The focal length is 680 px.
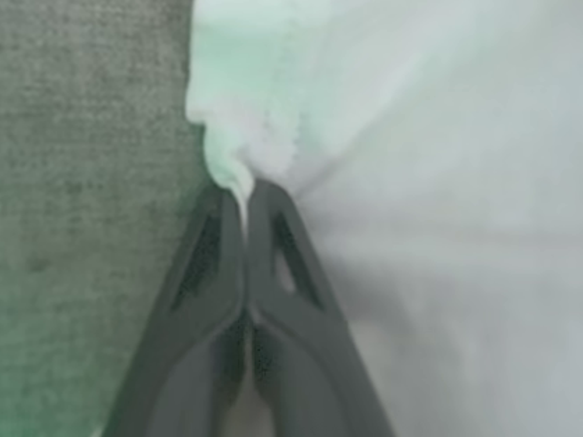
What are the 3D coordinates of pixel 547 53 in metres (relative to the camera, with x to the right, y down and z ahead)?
(0.037, -0.024, 0.098)

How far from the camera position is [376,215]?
0.098m

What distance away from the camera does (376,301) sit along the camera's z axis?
9.9cm

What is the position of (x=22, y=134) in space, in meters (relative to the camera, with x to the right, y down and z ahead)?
(-0.033, -0.010, 0.083)

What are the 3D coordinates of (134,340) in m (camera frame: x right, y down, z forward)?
(-0.020, 0.015, 0.089)

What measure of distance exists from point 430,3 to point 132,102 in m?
0.044

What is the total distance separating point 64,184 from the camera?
0.278ft

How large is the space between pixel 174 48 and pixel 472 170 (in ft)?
0.149

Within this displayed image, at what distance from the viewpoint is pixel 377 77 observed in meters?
0.096

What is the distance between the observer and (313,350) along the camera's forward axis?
0.241ft

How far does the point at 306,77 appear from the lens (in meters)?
0.093

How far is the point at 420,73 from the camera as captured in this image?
98 mm

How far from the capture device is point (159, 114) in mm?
87

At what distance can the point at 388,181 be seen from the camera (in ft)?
0.324
